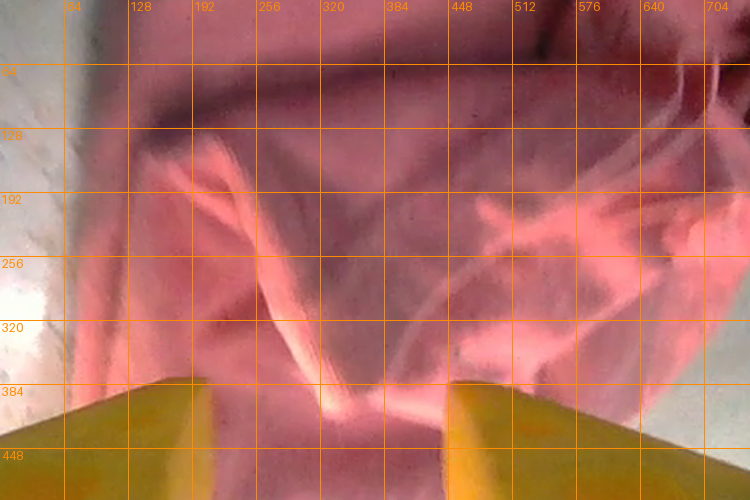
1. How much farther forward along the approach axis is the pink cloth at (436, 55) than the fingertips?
Around 8.7 centimeters
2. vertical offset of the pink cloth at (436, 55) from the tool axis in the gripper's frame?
Up 1.3 centimeters
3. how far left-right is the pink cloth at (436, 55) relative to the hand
Right 2.2 centimeters
